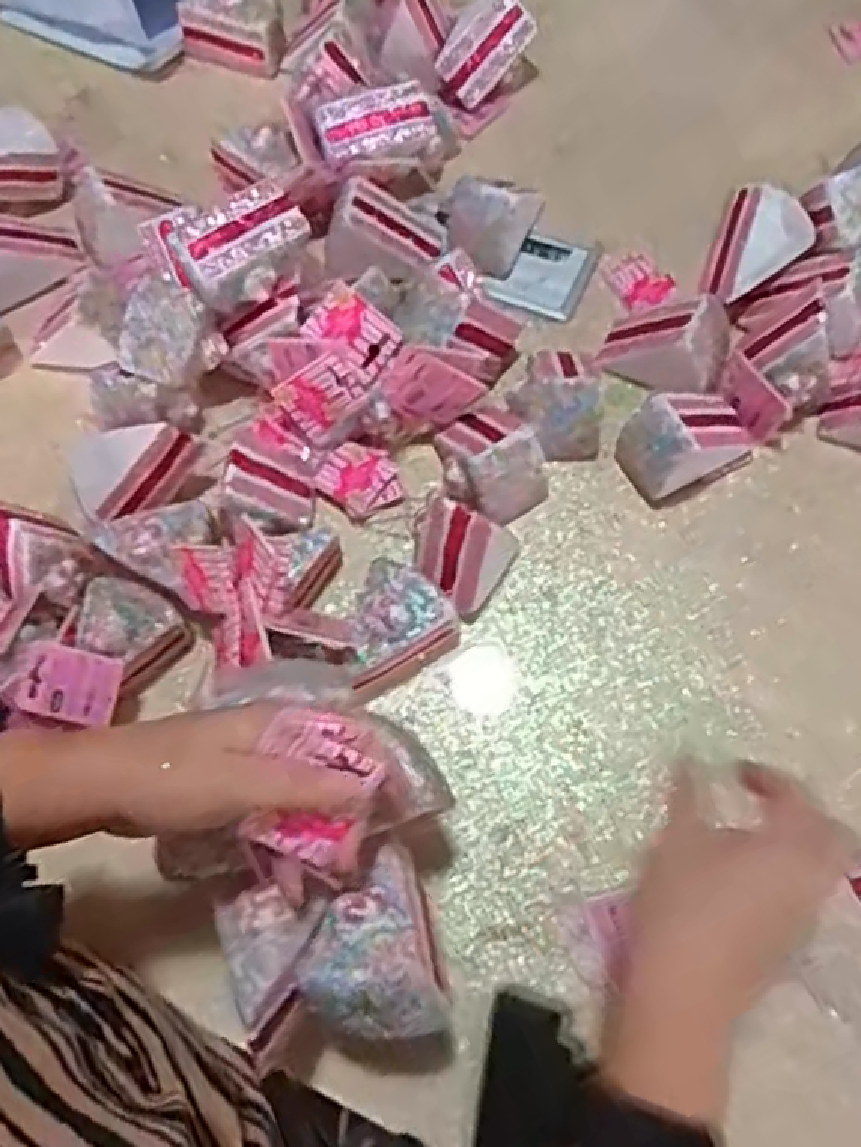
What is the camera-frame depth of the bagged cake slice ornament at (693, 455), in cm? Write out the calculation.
Opposite edges: (620, 469), (735, 412)
True size parallel to the image plane ≈ 9.1 cm
Size in the image = √((735 - 620)² + (469 - 412)²) = 128 px
Focal length ≈ 910 px
Distance from the camera = focal length · true size / size in the image = 910 · 9.1 / 128 = 64.7 cm
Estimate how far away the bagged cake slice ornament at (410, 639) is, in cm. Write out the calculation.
Opposite edges: (380, 558), (380, 695)
True size parallel to the image plane ≈ 9.2 cm
Size in the image = 695 - 558 = 137 px
Distance from the camera = focal length · true size / size in the image = 910 · 9.2 / 137 = 61.1 cm
